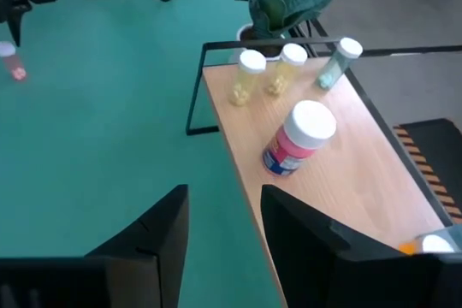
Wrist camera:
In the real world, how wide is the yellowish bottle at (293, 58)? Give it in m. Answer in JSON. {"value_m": 0.02}
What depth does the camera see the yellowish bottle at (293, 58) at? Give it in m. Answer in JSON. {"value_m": 0.28}
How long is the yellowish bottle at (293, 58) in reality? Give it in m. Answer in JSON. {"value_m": 0.06}
